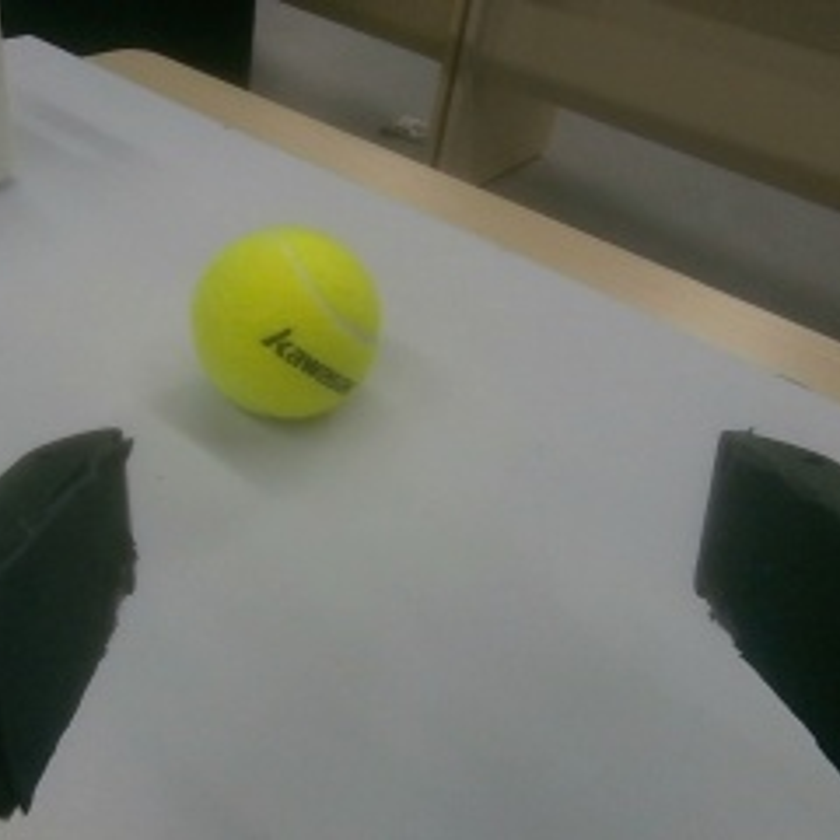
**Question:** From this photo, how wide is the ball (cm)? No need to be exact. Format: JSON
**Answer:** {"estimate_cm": 7}

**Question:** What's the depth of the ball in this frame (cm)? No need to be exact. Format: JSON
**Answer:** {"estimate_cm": 25}

